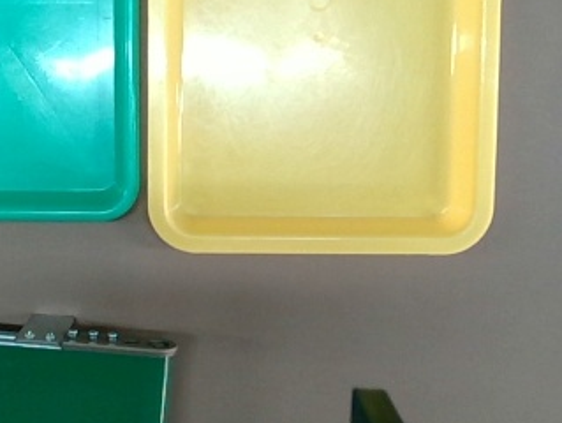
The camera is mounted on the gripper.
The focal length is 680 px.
the surface at column 443, row 281 ↔ the surface at column 525, row 379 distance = 10.9 centimetres
the surface at column 76, row 152 depth value = 52.7 centimetres
depth to the surface at column 443, row 281 = 57.7 centimetres
the surface at column 76, row 152 / the surface at column 467, row 134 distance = 30.7 centimetres
